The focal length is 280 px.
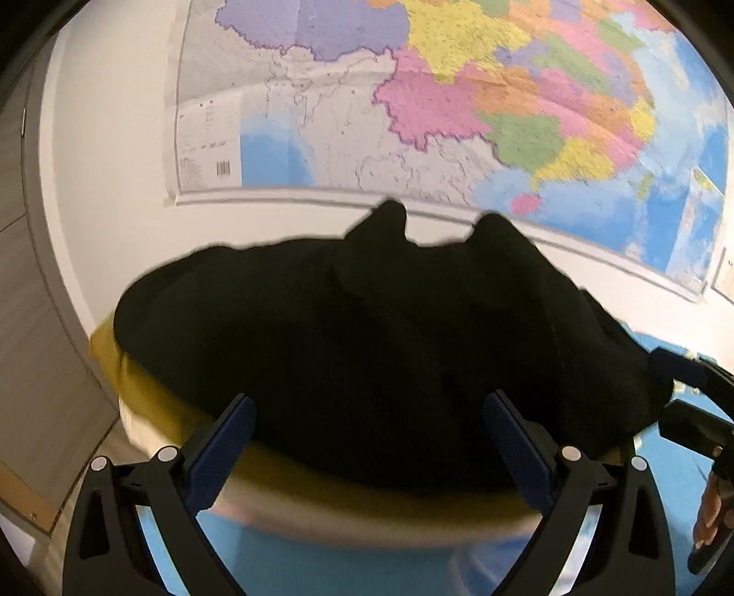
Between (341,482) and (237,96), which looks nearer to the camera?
(341,482)

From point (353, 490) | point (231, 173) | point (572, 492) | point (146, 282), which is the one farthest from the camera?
point (231, 173)

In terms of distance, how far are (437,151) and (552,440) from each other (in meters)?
0.29

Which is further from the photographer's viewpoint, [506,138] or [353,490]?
[506,138]

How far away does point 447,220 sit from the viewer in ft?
0.99

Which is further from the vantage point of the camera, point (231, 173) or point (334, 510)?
point (231, 173)

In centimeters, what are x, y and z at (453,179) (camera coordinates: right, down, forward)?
(9.6, -15.2, 27.2)

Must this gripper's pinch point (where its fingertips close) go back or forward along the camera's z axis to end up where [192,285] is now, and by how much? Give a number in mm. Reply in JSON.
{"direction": "forward", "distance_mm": 43}

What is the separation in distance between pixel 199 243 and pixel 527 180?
0.47m

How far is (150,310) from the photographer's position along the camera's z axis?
15.6 centimetres

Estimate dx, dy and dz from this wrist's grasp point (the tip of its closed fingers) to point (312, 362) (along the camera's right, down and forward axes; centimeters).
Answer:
(-2.5, -1.3, 0.2)

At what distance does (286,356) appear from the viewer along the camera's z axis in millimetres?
136

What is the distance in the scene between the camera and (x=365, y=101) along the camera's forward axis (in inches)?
9.44

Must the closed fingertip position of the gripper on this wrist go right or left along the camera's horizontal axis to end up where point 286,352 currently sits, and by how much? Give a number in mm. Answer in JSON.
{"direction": "left", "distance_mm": 40}

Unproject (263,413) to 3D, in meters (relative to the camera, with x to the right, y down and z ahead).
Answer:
(-0.050, 0.047, 0.126)

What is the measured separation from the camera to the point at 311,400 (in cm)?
12.3

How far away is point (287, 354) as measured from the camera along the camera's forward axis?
136 mm

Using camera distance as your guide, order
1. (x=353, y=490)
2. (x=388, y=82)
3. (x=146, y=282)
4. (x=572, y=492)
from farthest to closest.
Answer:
(x=388, y=82) > (x=146, y=282) > (x=353, y=490) > (x=572, y=492)

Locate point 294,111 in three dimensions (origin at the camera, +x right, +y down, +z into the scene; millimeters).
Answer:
(-83, -241, 258)

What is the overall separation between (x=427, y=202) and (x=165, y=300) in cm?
27.4

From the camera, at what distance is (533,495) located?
0.199 ft

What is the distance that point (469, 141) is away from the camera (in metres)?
0.24

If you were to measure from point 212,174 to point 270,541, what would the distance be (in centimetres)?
43.1

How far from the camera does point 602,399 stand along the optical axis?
103 mm

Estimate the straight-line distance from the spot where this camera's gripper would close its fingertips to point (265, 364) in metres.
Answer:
0.05

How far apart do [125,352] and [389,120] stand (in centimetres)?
32.9

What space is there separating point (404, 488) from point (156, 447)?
18.8cm
